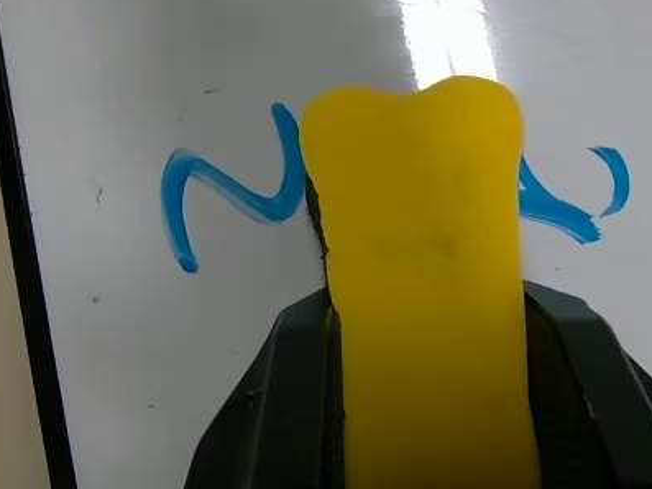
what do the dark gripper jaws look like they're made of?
probably hard plastic
Which is the closer of the two, the surface at [133, 61] or the yellow eraser at [424, 370]?
yellow eraser at [424, 370]
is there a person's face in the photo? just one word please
no
So how far away from us is the surface at [399, 169] in this picture (centimetres)?
8.8
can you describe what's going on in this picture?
a yellow block-like object with a wavy top edge sits between the dark jaws of a gripper, in front of a glossy white board. blue marker strokes show on both sides of it, and a bright reflection shines near the top.
How far does the surface at [155, 289] lie from the point of view of this shot (centimetres)?
12.9
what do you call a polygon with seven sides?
a heptagon
What depth would a depth sensor at the camera report for the surface at [616, 348] (centimetres)?
7.2
